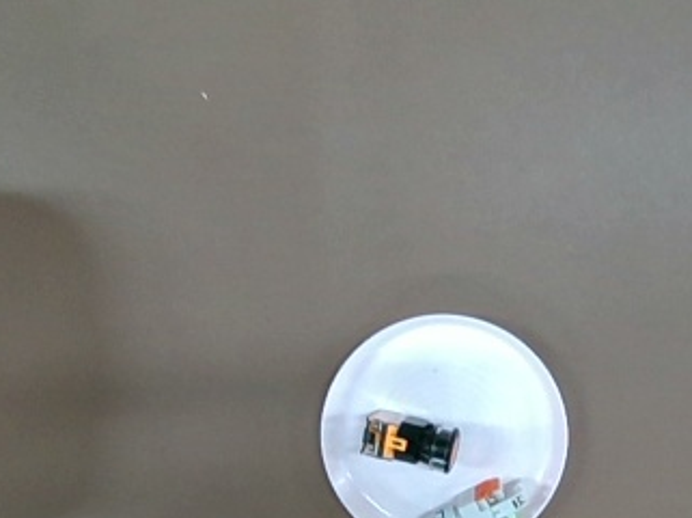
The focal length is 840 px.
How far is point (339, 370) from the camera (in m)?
0.635
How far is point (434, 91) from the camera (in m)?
0.601
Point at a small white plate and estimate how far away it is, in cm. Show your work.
Pixel: (449, 370)
Edges: (322, 435), (568, 435)
Size in the image = 568 - 322 = 246 px
True size: about 18.4 cm
Distance = focal length * true size / size in the image = 840 * 18.4 / 246 = 62.8 cm
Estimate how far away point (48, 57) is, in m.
0.607
